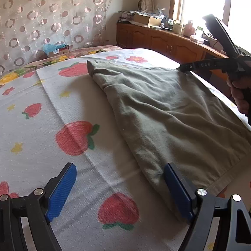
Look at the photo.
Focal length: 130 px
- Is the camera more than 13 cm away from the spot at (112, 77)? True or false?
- true
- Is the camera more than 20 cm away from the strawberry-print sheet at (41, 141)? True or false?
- false
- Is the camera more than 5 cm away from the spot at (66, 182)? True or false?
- true
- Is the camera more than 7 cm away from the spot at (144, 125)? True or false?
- true
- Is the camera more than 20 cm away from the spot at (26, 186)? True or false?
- false
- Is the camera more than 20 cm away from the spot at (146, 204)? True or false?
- false
